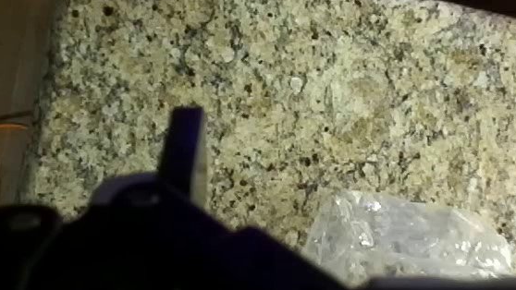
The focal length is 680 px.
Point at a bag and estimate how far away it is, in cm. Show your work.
Location: (411, 233)
Endpoints: (306, 234), (512, 249)
Size in the image = √((512 − 306)² + (249 − 234)²) = 207 px
Real size ≈ 14.9 cm
Depth = focal length × real size / size in the image = 680 × 14.9 / 207 = 48.9 cm
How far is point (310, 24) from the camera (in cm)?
49.8
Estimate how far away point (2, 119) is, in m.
1.315
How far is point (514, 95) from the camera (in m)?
0.537
